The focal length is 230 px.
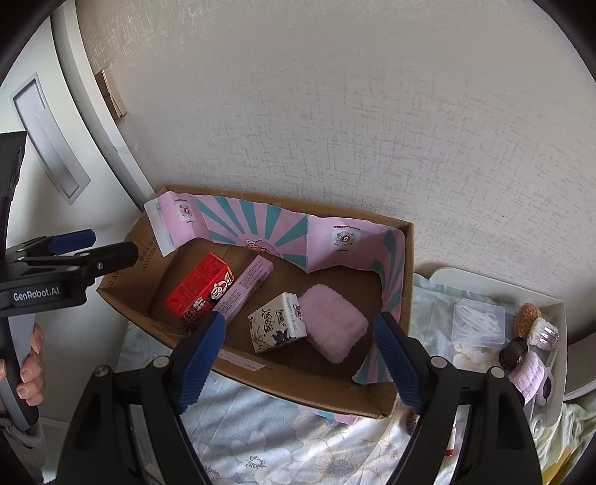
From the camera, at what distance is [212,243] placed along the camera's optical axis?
0.31 meters

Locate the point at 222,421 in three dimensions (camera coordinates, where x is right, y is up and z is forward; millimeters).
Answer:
(-85, -187, 193)

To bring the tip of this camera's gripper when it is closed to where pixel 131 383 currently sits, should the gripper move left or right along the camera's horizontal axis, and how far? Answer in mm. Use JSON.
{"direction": "left", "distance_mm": 63}

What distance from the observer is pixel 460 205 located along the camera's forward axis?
0.16 m

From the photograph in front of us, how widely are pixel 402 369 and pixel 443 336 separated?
0.657 feet

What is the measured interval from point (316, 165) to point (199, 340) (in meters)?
0.17

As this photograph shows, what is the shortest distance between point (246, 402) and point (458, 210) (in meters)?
0.28

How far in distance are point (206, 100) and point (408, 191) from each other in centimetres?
19.9

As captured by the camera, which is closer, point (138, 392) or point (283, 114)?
point (138, 392)

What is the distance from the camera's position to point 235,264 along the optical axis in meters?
0.29

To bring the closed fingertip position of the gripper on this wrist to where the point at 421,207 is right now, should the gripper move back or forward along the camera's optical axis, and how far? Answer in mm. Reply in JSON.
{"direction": "forward", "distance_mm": 53}

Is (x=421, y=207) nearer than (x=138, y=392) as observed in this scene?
No

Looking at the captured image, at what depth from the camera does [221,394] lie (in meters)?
0.21

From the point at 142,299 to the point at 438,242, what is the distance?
1.214ft

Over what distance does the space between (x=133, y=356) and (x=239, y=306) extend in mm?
189

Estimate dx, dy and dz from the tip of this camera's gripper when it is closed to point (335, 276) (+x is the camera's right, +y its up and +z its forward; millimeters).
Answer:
(41, 8, 133)

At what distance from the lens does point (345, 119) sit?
0.481 ft

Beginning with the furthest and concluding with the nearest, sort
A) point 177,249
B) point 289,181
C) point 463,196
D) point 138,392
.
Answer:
point 177,249
point 289,181
point 463,196
point 138,392

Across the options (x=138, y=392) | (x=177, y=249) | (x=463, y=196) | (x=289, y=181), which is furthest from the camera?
(x=177, y=249)

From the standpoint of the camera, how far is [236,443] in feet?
0.58

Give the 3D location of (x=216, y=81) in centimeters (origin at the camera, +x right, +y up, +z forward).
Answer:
(-7.0, 14.5, 14.4)

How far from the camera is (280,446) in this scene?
17.4 centimetres

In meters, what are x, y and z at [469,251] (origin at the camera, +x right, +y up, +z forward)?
(0.179, 0.001, 0.192)

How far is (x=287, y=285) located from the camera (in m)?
0.27

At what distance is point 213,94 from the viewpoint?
0.16m

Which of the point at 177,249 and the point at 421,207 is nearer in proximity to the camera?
the point at 421,207

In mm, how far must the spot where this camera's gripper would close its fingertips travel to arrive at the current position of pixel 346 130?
136
